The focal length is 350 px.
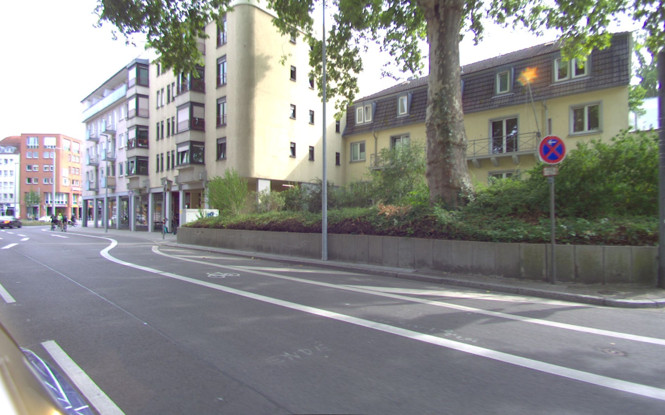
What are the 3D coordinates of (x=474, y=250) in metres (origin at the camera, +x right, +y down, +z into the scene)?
(3.47, 1.02, 8.16)

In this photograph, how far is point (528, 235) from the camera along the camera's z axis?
25.3 feet

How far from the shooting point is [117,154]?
35442 mm

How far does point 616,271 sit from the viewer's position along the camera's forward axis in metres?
6.89

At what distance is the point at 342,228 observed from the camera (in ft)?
36.3

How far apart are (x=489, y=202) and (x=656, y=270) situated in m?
3.67

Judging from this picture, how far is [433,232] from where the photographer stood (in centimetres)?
921

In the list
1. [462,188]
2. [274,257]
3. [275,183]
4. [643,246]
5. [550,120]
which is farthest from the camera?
[275,183]

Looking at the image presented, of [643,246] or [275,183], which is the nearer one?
[643,246]

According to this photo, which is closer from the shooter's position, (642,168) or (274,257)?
(642,168)

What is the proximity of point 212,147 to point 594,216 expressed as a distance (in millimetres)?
21332

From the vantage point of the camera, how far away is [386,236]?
977 cm

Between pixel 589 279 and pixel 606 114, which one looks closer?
pixel 589 279

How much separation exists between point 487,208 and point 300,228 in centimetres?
611

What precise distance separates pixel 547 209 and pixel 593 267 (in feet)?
5.60

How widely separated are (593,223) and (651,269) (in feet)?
4.10

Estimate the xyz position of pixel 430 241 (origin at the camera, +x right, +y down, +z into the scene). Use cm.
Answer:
(265, 89, 884)

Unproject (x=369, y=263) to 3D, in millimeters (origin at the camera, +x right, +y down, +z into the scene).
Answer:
(1234, 1634, 10118)

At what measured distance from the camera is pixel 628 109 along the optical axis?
1729 cm

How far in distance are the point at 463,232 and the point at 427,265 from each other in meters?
1.23

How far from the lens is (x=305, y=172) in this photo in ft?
82.4

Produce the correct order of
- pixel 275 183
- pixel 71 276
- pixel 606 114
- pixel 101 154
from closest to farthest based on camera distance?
pixel 71 276 → pixel 606 114 → pixel 275 183 → pixel 101 154

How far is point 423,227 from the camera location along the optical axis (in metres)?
9.40
